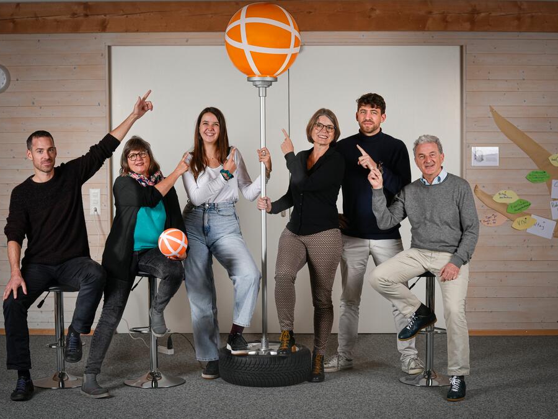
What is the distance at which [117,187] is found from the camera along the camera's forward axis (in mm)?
3495

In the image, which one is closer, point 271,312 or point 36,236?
point 36,236

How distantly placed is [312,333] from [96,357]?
1.93 meters

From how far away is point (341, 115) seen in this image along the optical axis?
4846mm

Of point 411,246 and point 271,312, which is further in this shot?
point 271,312

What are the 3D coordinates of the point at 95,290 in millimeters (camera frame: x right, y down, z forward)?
(-943, 418, 3368)

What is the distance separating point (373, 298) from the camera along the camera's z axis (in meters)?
4.87

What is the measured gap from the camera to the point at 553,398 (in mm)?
3266

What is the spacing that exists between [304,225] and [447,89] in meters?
1.95

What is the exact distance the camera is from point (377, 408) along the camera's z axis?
3154 mm

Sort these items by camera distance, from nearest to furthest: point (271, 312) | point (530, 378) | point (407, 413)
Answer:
point (407, 413) < point (530, 378) < point (271, 312)

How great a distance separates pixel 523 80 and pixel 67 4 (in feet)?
11.2

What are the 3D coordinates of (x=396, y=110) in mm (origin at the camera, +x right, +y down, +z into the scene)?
(876, -734, 4821)

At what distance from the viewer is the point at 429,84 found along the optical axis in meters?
4.81

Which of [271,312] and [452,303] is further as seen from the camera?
[271,312]

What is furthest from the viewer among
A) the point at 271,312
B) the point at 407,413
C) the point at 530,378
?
the point at 271,312

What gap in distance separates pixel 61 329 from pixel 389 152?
210 centimetres

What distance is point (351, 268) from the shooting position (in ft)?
12.4

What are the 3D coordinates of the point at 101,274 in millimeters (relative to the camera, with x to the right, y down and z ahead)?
(-919, 335, 3397)

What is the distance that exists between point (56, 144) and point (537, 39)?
3654mm

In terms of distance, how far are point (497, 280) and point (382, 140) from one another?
1729 millimetres

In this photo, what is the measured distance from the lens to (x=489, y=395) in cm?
333

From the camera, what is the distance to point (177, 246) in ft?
10.9
